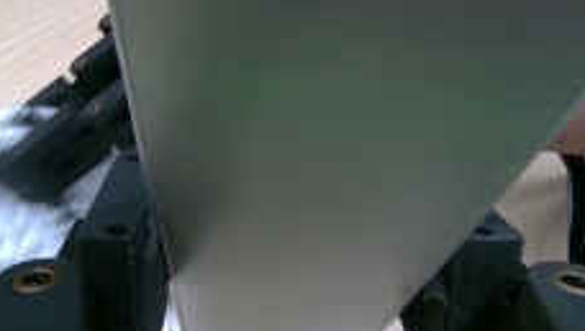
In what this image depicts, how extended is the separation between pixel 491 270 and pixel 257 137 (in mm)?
41

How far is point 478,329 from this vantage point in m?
0.09

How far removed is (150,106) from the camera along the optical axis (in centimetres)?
6.3

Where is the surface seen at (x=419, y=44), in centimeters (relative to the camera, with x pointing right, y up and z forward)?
(1.1, 1.1, 5.0)

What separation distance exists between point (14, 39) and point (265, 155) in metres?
0.36

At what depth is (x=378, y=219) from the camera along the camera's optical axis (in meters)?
0.07

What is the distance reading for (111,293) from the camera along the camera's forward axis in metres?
0.08

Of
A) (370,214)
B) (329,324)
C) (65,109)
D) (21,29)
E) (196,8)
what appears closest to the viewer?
(196,8)

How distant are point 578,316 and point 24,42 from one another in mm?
382

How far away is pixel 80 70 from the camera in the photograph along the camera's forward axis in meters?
0.20

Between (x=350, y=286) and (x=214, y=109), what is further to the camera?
(x=350, y=286)

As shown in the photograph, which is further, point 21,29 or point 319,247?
point 21,29

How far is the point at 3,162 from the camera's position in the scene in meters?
0.18

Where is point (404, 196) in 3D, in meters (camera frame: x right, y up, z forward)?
(0.013, -0.004, 0.067)

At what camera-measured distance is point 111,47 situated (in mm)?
199

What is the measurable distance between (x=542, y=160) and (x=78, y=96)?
0.28m

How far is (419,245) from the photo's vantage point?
0.07 m

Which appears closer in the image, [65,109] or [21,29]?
[65,109]

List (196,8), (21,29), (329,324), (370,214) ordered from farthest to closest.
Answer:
(21,29), (329,324), (370,214), (196,8)

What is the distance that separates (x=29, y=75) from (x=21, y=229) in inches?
6.56

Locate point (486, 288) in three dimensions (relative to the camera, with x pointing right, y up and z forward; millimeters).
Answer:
(27, -18, 83)

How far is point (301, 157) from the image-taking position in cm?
6.5
